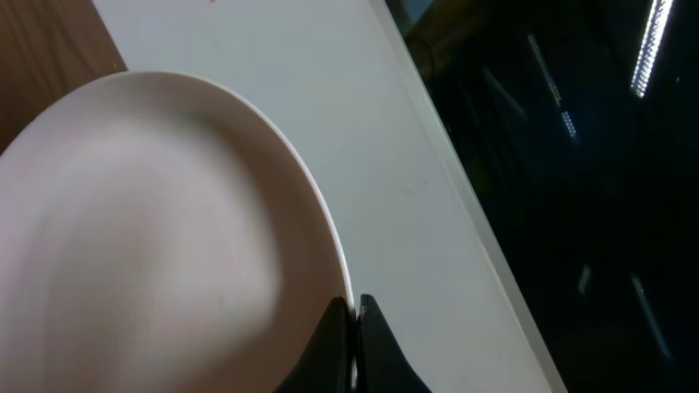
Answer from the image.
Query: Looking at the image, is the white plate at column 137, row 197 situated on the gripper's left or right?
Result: Left
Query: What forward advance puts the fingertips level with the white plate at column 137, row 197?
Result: About 5.8 cm
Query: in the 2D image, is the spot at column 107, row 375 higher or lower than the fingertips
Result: Lower
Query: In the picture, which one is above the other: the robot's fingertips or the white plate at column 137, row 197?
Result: The white plate at column 137, row 197
